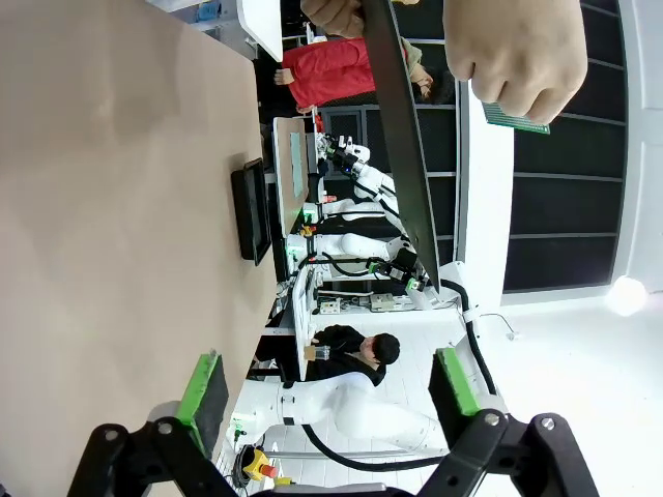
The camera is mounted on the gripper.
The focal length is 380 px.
The surface at 305,263 sits 7 ft from the camera.
The 3D distance between the surface at 312,210 and the surface at 561,245 comes to 14 ft.
Of the surface at 312,210 and the surface at 77,157, the one in front from the camera's view is the surface at 77,157.
In this image, the depth of the surface at 441,44 is roughly 13 ft.
Straight-line distance, the surface at 42,309 to the surface at 541,385: 14 ft.
